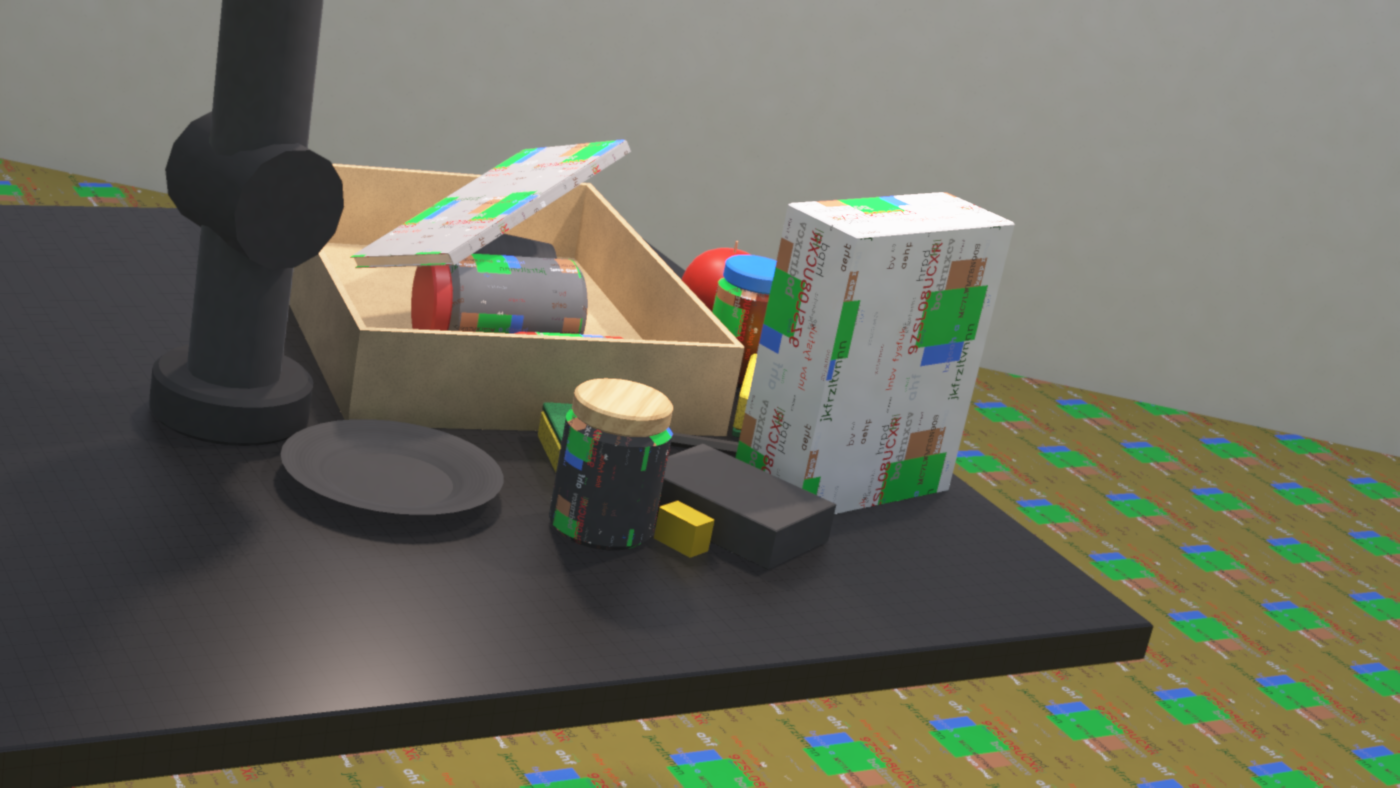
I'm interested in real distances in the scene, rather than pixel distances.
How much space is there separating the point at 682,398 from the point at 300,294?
1.079 ft

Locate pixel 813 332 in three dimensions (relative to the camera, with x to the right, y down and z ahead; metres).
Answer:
(0.080, -0.043, 1.482)

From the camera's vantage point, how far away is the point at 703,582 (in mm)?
1402

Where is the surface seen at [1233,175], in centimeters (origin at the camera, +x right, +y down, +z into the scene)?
(99.7, -40.8, 394.0)

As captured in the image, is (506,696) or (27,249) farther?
(27,249)

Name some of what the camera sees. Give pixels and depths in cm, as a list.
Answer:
- block (683, 529): 143.2 cm

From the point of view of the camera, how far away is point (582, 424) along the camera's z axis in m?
1.396

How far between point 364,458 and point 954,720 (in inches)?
58.04

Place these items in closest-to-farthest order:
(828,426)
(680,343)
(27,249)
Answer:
1. (828,426)
2. (680,343)
3. (27,249)

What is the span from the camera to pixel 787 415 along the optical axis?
4.956 feet

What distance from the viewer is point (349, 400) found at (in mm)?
1529

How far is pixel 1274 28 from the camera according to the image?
384.0cm

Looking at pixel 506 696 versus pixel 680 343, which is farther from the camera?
pixel 680 343

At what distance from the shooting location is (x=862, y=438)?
5.023 feet

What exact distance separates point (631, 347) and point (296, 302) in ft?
1.003

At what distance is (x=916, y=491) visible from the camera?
160.1 centimetres

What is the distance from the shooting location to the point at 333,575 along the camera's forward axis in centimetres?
131.5

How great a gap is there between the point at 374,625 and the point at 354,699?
8.9 centimetres
